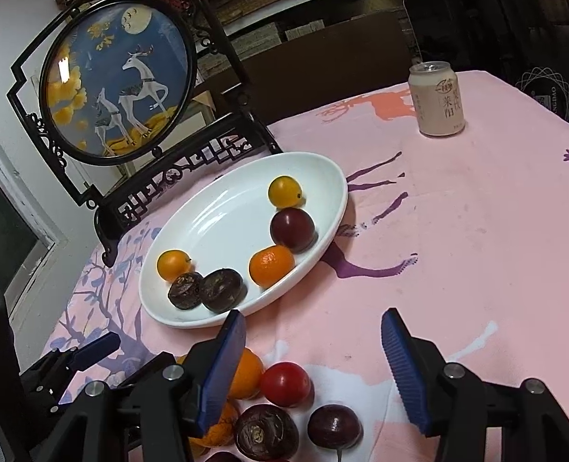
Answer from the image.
Please compute the straight-line distance between the spot at pixel (281,319) and the spot at pixel (533,222).
Options: 495 millimetres | 226 millimetres
Answer:
226 millimetres
Please compute the straight-line distance between the spot at pixel (235,355) and the spot at pixel (374,415).
Options: 47 millimetres | 22 millimetres | 102 millimetres
Answer:
102 millimetres
Please compute the straight-line distance between the spot at pixel (533,364) and the spot at pixel (323,302).
Options: 164 millimetres | 115 millimetres | 81 millimetres | 57 millimetres
Answer:
164 millimetres
Check whether the spot at pixel (533,364) lies at a greater depth than the spot at pixel (323,302).
Options: No | Yes
Answer:
No
i need the depth for the spot at pixel (202,100)
Options: 1787 millimetres | 1130 millimetres
Answer:
1130 millimetres
From where this photo was taken, how far away is the spot at pixel (281,319)?
Options: 922 millimetres | 1853 millimetres | 228 millimetres | 458 millimetres
Answer:
228 millimetres
